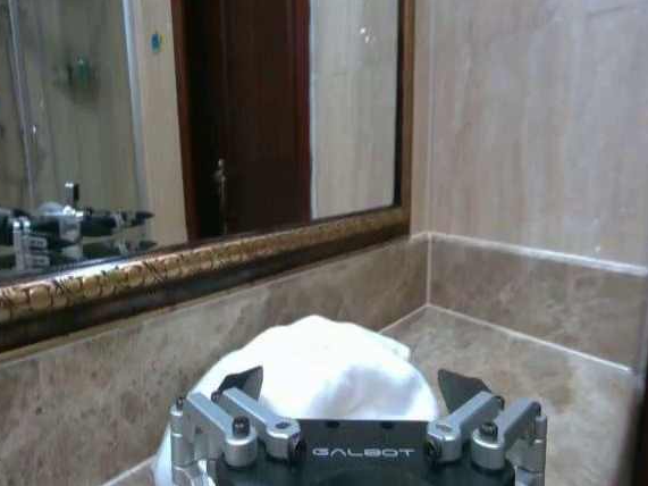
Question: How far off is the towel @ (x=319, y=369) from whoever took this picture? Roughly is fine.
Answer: 0.38 m

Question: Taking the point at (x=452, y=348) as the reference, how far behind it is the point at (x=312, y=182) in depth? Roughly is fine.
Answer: 0.40 m

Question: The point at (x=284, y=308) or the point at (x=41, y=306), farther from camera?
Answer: the point at (x=284, y=308)

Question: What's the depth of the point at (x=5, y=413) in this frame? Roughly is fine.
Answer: 0.32 m

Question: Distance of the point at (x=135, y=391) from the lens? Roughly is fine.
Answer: 0.40 m

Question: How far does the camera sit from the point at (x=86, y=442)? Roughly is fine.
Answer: 0.37 m

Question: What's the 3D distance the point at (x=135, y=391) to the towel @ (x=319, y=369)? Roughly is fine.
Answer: 0.20 m

